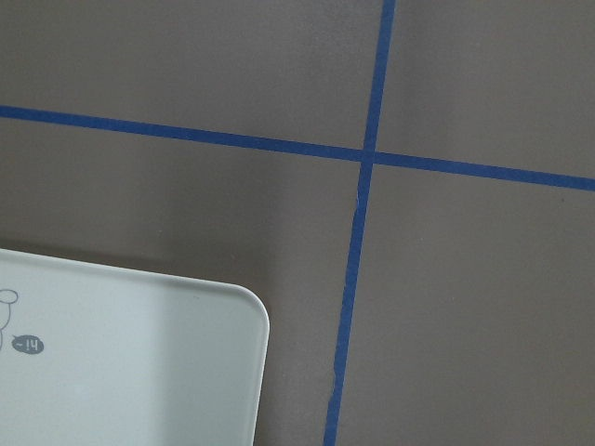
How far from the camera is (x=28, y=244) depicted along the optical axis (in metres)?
0.37

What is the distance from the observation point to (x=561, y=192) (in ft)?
1.17

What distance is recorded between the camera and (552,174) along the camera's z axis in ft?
1.17

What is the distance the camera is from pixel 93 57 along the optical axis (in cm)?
36.6

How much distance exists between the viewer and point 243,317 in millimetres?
360

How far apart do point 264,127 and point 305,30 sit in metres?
0.09

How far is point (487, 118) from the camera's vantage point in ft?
1.17

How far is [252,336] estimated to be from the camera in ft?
1.18

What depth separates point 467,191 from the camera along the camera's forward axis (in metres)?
0.36

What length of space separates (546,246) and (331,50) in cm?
24.2

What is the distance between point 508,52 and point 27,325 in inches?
18.38

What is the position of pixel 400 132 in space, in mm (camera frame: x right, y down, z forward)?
(86, -74, 358)

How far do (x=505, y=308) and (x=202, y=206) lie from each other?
0.27 metres

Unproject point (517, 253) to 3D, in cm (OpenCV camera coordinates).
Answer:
(18.3, 2.6, 35.6)

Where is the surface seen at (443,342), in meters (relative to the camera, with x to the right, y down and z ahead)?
(0.122, 0.101, 0.359)

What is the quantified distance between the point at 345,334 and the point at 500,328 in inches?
5.09

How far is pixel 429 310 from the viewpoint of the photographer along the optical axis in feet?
1.18

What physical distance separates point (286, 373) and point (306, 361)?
19mm
